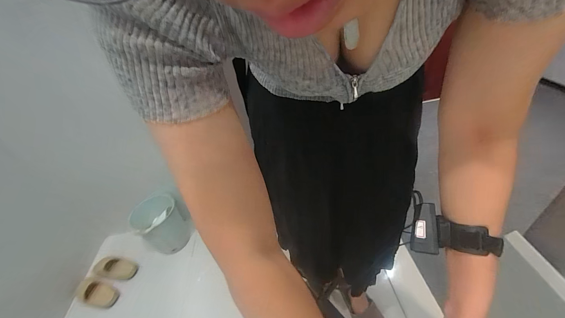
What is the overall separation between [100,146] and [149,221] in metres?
0.444

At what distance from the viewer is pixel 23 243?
0.649m

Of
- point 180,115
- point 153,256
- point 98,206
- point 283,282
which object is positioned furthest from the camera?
point 153,256

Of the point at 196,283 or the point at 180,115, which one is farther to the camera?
the point at 196,283

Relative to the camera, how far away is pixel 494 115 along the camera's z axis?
0.901 ft

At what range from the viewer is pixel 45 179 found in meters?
0.670

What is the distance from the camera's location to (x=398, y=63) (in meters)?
0.267

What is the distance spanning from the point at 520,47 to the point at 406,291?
1.024 meters

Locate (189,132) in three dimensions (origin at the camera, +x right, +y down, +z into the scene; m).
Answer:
(-0.082, -0.024, 0.212)

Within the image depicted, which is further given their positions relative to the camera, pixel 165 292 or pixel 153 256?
pixel 153 256

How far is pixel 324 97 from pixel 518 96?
0.231m

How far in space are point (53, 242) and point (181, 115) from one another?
0.964 meters

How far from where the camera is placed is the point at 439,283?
0.990 m

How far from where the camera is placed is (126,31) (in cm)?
18.3

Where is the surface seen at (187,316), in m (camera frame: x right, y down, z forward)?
(-0.430, 0.714, 1.087)

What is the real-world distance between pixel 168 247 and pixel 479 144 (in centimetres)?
134.0

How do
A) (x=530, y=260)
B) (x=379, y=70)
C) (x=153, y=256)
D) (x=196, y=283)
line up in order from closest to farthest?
(x=379, y=70), (x=530, y=260), (x=196, y=283), (x=153, y=256)

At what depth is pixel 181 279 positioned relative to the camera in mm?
1198

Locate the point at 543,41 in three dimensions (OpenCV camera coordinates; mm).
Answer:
(232, -105, 213)

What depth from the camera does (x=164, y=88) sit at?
20.0 centimetres

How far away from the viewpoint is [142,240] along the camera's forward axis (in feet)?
4.405

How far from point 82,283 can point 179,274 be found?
1.721 ft
